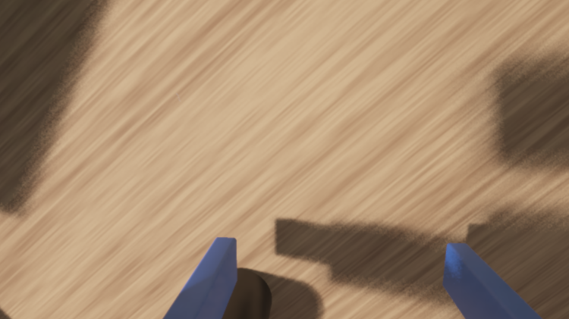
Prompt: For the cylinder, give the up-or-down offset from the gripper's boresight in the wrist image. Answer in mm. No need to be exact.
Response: down by 16

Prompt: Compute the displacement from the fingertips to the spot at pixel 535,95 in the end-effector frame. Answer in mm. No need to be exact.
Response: right by 66 / up by 49 / forward by 23

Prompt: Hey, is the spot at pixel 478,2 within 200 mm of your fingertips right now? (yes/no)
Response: Yes.

